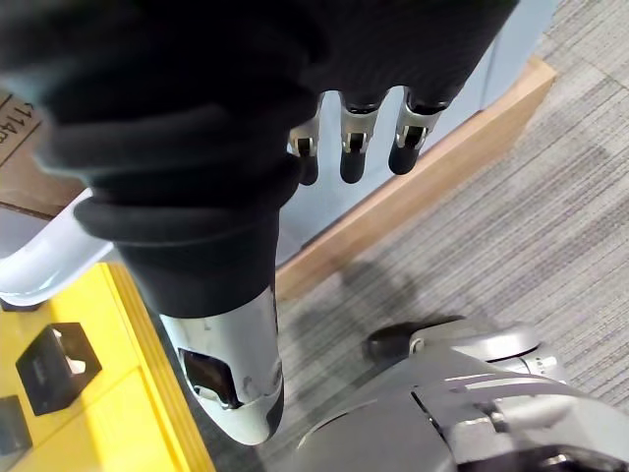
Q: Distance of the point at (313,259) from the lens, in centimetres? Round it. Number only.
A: 49
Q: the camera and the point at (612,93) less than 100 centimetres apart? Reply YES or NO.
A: YES
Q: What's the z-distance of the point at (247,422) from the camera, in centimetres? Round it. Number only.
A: 10
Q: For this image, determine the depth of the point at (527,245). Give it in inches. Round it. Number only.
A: 21
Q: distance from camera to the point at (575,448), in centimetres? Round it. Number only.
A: 13
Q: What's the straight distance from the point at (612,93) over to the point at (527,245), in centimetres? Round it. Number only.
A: 33
